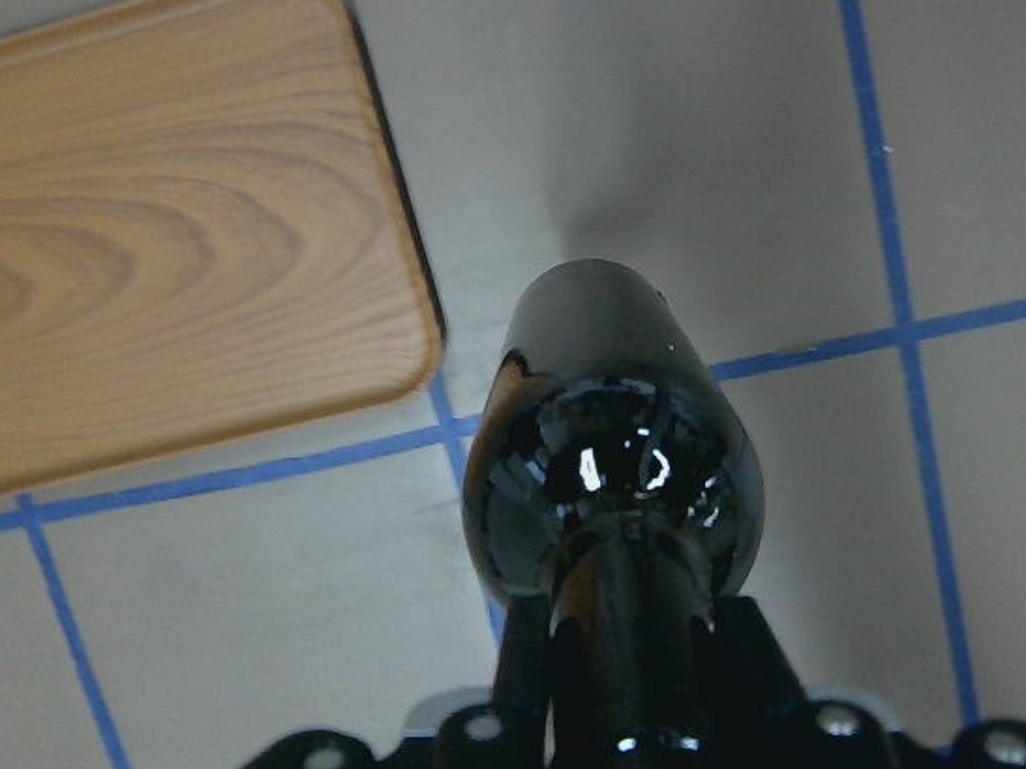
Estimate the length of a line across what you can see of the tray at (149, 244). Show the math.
Physical span: about 22.7 cm
Opposite edges: (105, 8), (209, 443)
Apparent span = sqrt((209 - 105)^2 + (443 - 8)^2) = 447 px
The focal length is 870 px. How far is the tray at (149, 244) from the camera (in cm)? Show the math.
Depth = focal length * physical span / apparent span = 870 * 22.7 / 447 = 44.2 cm
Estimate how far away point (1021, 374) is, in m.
0.44
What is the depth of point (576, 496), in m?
0.19
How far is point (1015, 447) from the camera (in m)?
0.45
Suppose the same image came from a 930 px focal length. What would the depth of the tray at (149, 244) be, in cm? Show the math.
Depth = focal length * physical span / apparent span = 930 * 22.7 / 447 = 47.2 cm
